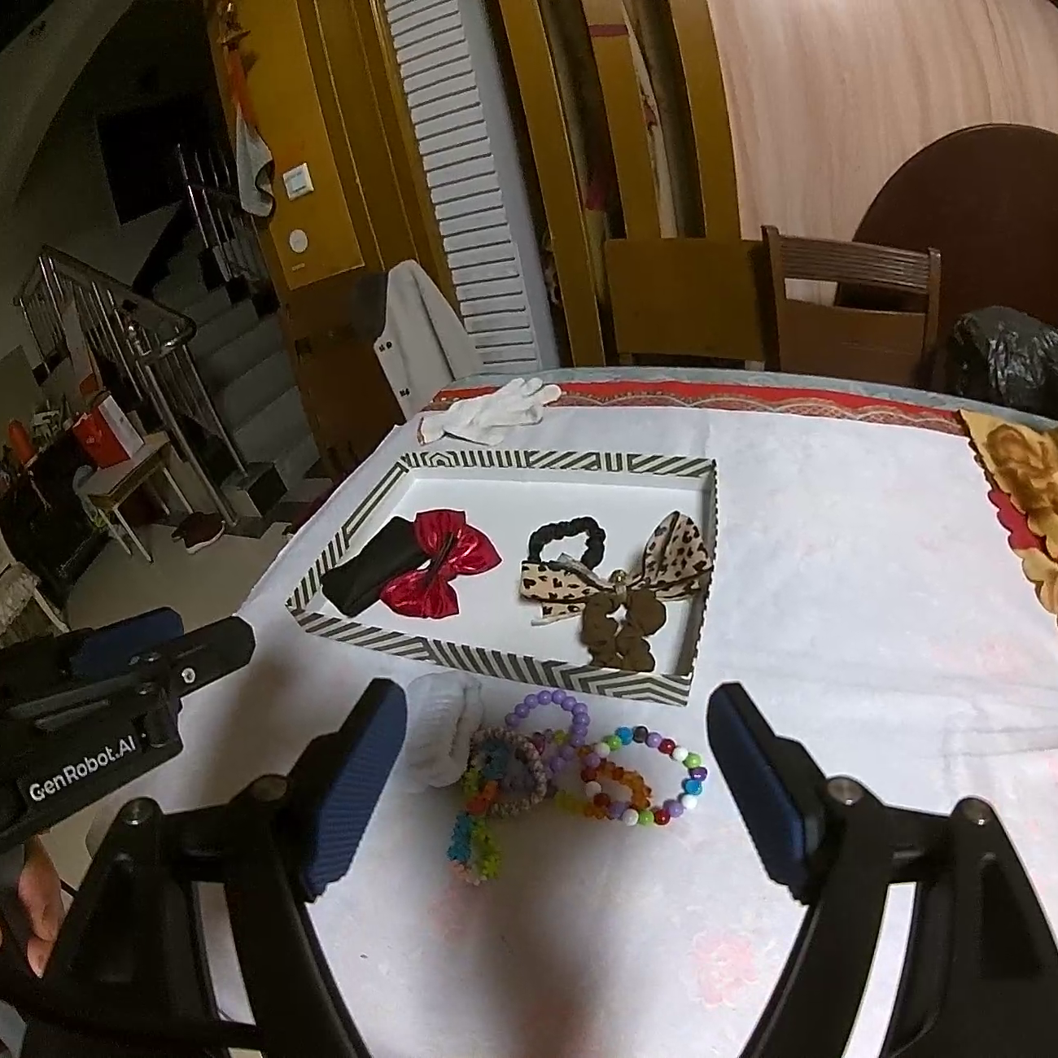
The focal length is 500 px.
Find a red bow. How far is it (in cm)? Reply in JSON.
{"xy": [441, 574], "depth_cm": 40.6}
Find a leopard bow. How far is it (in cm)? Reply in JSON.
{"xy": [657, 562], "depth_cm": 34.4}
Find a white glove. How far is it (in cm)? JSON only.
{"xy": [494, 408], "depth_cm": 63.2}
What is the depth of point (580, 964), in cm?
19.6
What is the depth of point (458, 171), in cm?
88.7
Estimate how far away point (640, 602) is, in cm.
34.1
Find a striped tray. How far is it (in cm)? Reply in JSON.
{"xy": [494, 664], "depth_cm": 32.4}
